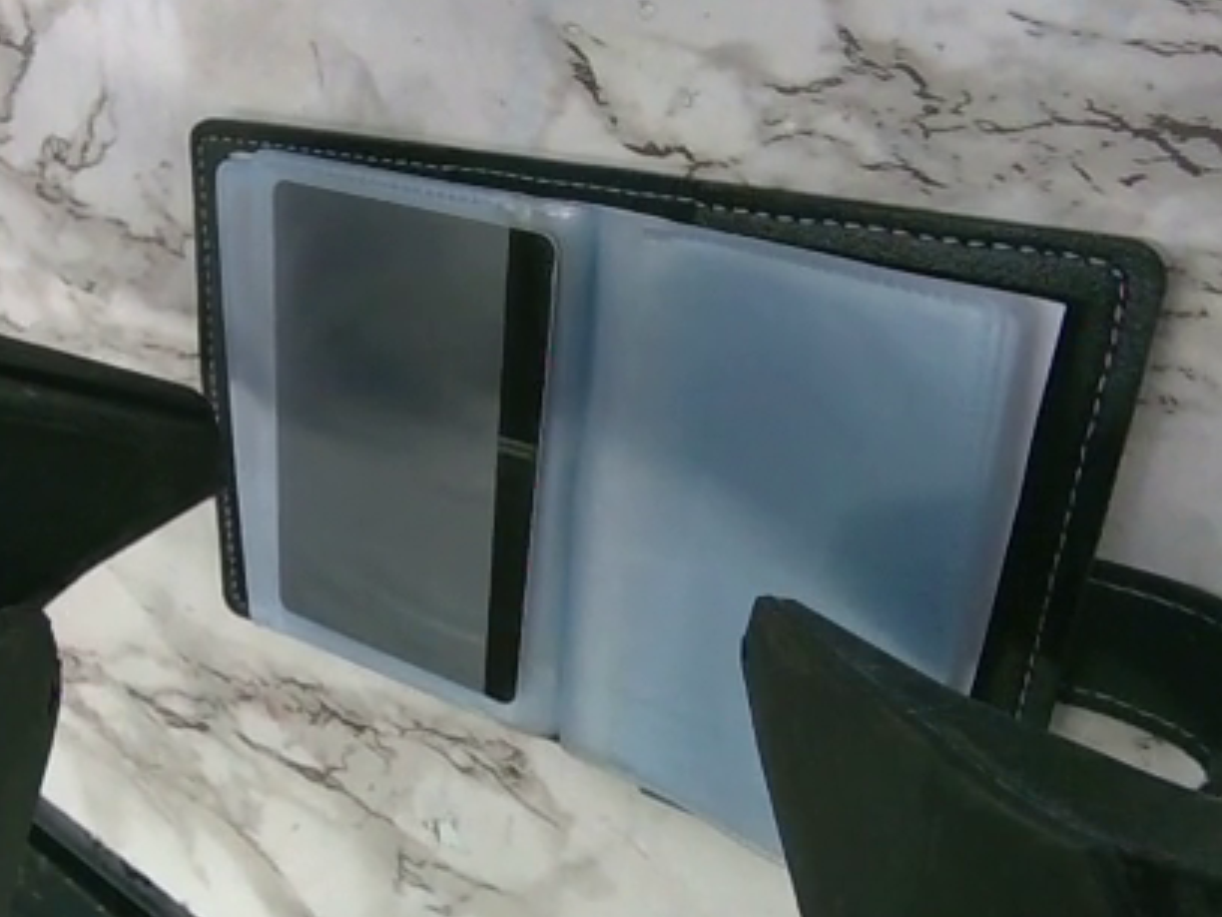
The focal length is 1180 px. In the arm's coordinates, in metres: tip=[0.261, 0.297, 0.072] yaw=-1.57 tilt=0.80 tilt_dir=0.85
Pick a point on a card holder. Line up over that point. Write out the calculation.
Card holder: at (840, 406)
Spot straight below the gripper: (599, 503)
Error right in the image ≈ 0.037 m
Error up in the image ≈ 0.024 m
Image right, in the arm's axes = (cos(yaw), sin(yaw)) = (cos(-1.57), sin(-1.57)) = (0.001, -1.000)
Image up, in the arm's axes = (-sin(yaw), cos(yaw)) = (1.000, 0.001)
Move = error right * image right + error up * image up = 0.037 * (0.001, -1.000) + 0.024 * (1.000, 0.001) = (0.024, -0.037) m
Goal = tip + move = (0.261, 0.297) + (0.024, -0.037) = (0.285, 0.260) m
Length of the move = sqrt(0.024^2 + (-0.037)^2) = 0.044 m
Lined up before the move (within 0.02 m)? 0.044 >= 0.02, so no
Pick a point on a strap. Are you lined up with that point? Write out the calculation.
Strap: at (1166, 657)
Spot straight below the gripper: (599, 503)
Error right in the image ≈ 0.079 m
Error up in the image ≈ -0.004 m
Image right, in the arm's axes = (cos(yaw), sin(yaw)) = (cos(-1.57), sin(-1.57)) = (0.001, -1.000)
Image up, in the arm's axes = (-sin(yaw), cos(yaw)) = (1.000, 0.001)
Move = error right * image right + error up * image up = 0.079 * (0.001, -1.000) + (-0.004) * (1.000, 0.001) = (-0.004, -0.079) m
Goal = tip + move = (0.261, 0.297) + (-0.004, -0.079) = (0.257, 0.218) m
Length of the move = sqrt((-0.004)^2 + (-0.079)^2) = 0.079 m
Lined up (within 0.02 m)? 0.079 >= 0.02, so no
